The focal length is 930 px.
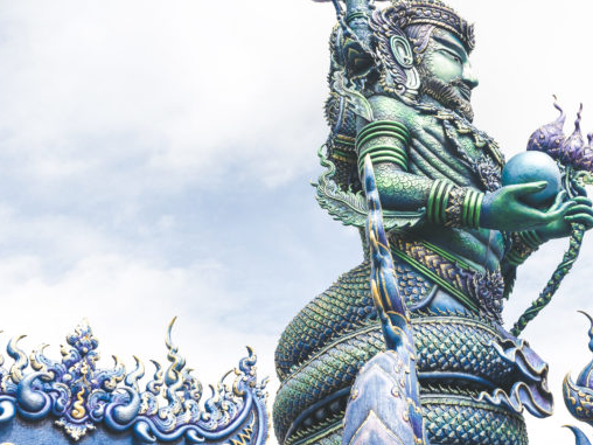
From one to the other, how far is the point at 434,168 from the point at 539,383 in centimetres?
155

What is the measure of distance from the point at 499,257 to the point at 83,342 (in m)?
2.68

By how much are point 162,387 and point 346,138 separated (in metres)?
2.09

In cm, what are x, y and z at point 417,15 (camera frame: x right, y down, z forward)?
(91, -155, 694)

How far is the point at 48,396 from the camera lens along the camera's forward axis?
5131 millimetres

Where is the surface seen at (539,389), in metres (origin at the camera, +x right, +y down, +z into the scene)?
(1.48, 1.02, 5.53)

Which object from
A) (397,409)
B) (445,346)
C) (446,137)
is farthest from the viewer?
(446,137)

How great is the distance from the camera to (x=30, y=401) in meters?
5.08

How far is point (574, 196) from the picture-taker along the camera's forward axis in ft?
17.9

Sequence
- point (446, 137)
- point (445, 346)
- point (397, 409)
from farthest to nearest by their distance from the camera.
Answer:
point (446, 137), point (445, 346), point (397, 409)

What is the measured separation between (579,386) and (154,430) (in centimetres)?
256

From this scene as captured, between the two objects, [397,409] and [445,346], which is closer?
[397,409]

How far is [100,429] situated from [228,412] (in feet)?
2.32

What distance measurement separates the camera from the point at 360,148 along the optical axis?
239 inches

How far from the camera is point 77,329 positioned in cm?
539

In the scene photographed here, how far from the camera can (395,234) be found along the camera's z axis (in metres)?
5.69

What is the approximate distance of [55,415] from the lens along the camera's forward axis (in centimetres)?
515

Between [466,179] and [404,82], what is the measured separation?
0.83 m

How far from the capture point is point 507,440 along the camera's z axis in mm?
5273

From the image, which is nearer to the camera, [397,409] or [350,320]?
[397,409]

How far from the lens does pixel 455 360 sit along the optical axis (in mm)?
5282

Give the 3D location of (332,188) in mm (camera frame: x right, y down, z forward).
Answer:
(230, -216, 5928)

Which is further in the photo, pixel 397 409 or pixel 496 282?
pixel 496 282
